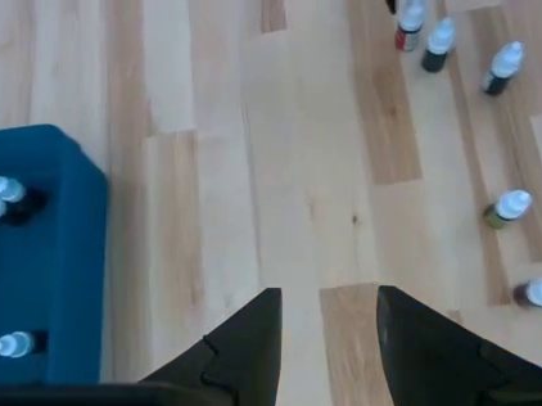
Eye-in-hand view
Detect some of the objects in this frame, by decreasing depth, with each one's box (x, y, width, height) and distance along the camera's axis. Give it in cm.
- small dropper bottle: [421, 18, 35, 55], 30.2 cm
- white bottle red cap: [426, 18, 30, 37], 30.1 cm
- small dropper bottle: [482, 41, 42, 54], 29.1 cm
- white bottle red cap: [491, 41, 33, 37], 29.0 cm
- white bottle red cap: [494, 190, 39, 30], 26.8 cm

